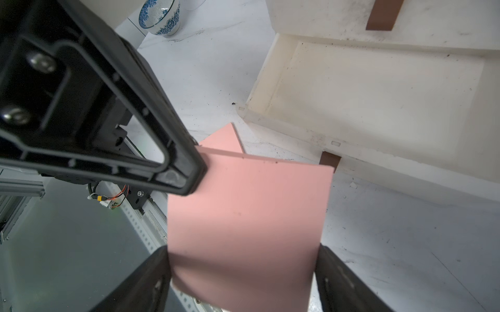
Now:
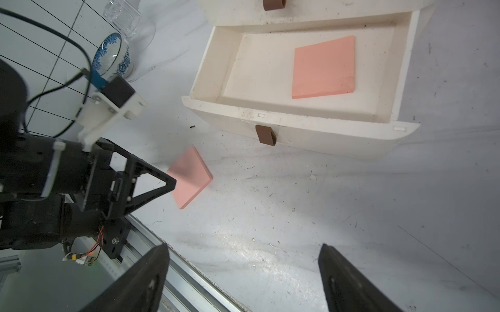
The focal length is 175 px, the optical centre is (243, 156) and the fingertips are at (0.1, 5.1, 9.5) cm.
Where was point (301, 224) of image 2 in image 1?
[331, 226]
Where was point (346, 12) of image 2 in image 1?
[454, 41]
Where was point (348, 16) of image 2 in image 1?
[453, 45]
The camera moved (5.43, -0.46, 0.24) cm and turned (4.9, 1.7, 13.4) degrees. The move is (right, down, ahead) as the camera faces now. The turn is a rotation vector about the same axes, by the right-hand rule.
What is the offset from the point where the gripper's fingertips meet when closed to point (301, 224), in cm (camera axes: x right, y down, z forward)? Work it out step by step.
Match in image 1: (331, 226)
Lens distortion: small
Without the rotation = (331, 226) rotated by (-4.9, -1.7, -13.4) degrees = (343, 220)
Parallax in x = 343 - 301 = 42 px
Pixels from centre = 343 - 243 = 100 px
Depth = (focal length * move right - pixels from centre * move ahead) / parallax = (175 * 5.43 - 100 * 0.24) / 42 = (950.25 - 24) / 42 = 926.25 / 42 = 22.1 cm
Right of the camera ≈ 7.4 cm
Down from the camera ≈ 8.1 cm
From the fingertips = (right, down, depth) - fingertips = (7.4, 8.1, 22.1) - (0.1, 5.1, 9.5) = (7.3, 3.0, 12.6) cm
Between the fingers? no
